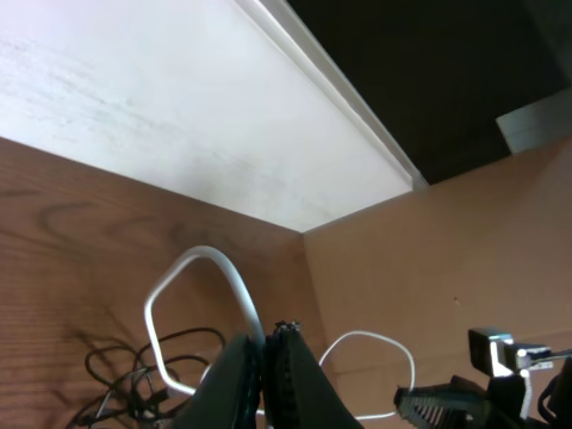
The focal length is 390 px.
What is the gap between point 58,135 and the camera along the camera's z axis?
1.679 feet

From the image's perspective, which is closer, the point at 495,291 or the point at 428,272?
the point at 495,291

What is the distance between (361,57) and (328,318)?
731mm

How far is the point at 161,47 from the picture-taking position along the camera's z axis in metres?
0.41

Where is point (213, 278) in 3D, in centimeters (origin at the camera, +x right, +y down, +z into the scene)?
(-14.5, 12.7, 76.7)

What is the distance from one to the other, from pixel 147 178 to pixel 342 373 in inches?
29.35

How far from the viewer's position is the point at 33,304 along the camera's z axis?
45.0 cm

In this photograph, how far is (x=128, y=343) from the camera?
544mm

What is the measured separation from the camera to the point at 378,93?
0.71 meters

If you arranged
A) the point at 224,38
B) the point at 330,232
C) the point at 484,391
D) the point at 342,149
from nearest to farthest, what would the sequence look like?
the point at 484,391, the point at 224,38, the point at 342,149, the point at 330,232

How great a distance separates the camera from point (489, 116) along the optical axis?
34.93 inches

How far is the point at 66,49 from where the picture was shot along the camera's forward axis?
38.8 centimetres

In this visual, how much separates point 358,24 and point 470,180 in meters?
0.58

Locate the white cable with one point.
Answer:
[238,284]

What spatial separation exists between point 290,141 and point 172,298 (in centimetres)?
33.7

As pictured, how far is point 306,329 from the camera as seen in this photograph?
1017 mm

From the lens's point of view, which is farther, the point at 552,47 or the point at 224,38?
the point at 552,47

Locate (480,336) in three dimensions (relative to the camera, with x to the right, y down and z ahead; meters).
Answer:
(0.200, 0.126, 0.405)
